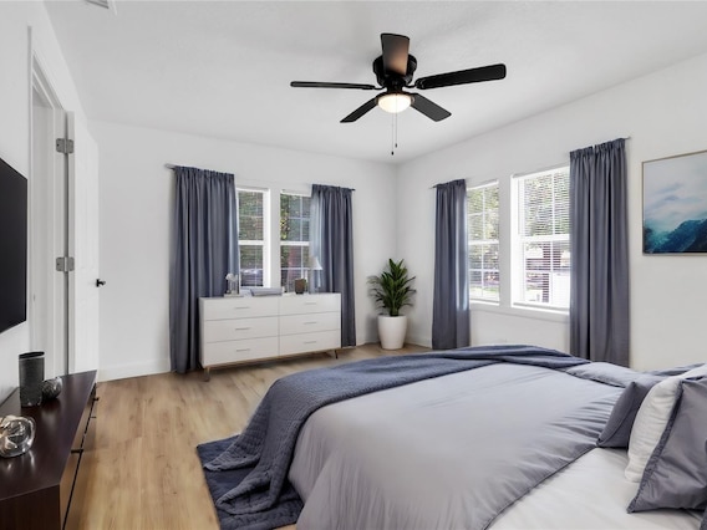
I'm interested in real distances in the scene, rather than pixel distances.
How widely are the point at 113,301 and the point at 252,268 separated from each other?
4.78ft

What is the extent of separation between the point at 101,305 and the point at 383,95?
3334 mm

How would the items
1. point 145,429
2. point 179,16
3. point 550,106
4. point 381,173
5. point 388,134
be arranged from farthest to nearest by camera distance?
1. point 381,173
2. point 388,134
3. point 550,106
4. point 145,429
5. point 179,16

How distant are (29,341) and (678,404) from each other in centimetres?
265

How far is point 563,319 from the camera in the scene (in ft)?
11.8

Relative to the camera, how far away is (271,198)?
471cm

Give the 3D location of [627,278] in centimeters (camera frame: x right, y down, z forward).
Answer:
(223, 11, 312)

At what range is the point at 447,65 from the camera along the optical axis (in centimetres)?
280

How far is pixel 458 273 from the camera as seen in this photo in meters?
4.56

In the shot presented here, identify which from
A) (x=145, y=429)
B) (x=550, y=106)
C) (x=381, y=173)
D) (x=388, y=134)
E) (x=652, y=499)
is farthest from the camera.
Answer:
(x=381, y=173)

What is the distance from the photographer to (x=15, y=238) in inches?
63.0

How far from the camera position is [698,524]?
3.00 feet

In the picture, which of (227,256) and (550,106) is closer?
(550,106)

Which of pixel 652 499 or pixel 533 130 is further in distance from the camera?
pixel 533 130

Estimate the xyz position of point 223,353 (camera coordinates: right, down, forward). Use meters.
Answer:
(-1.35, 0.92, 4.00)

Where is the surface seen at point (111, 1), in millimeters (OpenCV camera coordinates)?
(-1225, -1332, 1959)

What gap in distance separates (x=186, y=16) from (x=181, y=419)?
266cm

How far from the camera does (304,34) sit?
2.42 metres

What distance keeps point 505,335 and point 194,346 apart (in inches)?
131

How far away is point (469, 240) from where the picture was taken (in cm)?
462

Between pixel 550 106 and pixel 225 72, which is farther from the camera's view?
pixel 550 106

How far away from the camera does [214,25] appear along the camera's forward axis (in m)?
2.33

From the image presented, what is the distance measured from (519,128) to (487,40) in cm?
168
